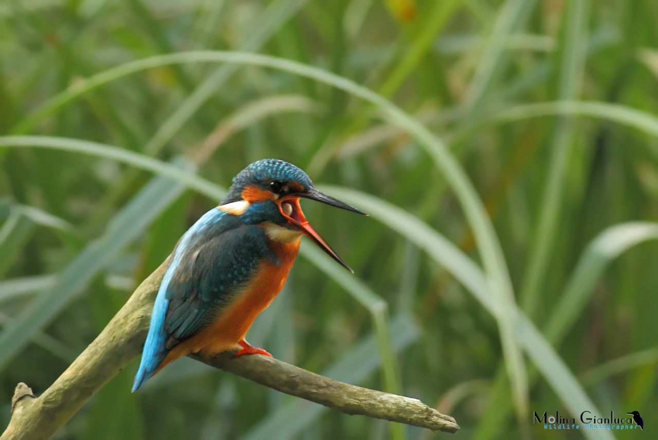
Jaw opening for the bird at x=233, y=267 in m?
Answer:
The estimated width of the bird at x=233, y=267 is 0.051 meters.
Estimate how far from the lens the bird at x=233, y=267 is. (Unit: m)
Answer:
The bird at x=233, y=267 appears at a camera distance of 0.519 meters.
